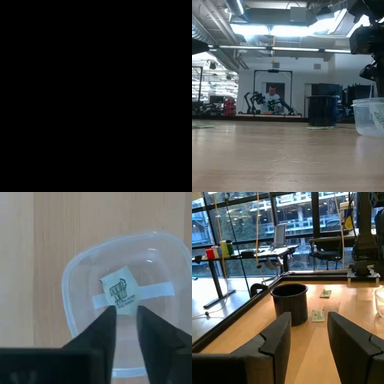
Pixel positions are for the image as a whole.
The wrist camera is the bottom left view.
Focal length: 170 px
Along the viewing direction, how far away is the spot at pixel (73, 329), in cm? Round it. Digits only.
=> 17
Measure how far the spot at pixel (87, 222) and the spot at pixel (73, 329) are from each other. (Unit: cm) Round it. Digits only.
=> 10
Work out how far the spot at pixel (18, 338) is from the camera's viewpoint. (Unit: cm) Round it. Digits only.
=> 19
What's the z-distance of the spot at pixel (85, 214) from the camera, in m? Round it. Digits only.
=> 0.16
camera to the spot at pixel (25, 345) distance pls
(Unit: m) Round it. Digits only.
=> 0.19
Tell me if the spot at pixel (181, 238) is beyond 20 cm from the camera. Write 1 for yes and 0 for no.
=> 0
